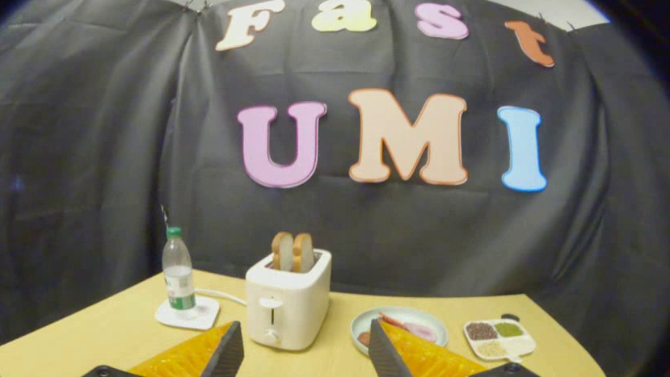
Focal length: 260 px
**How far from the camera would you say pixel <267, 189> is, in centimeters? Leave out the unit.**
78.6

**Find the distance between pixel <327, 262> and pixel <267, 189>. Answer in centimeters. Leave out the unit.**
39.0

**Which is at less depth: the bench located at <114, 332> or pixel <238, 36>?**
bench located at <114, 332>

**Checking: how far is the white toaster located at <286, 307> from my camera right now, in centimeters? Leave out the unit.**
38.7

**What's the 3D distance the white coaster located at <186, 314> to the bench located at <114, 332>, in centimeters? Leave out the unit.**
17.9

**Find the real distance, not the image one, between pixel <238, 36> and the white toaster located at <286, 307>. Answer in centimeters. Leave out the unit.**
107.6

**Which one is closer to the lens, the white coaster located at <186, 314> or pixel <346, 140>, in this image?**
white coaster located at <186, 314>

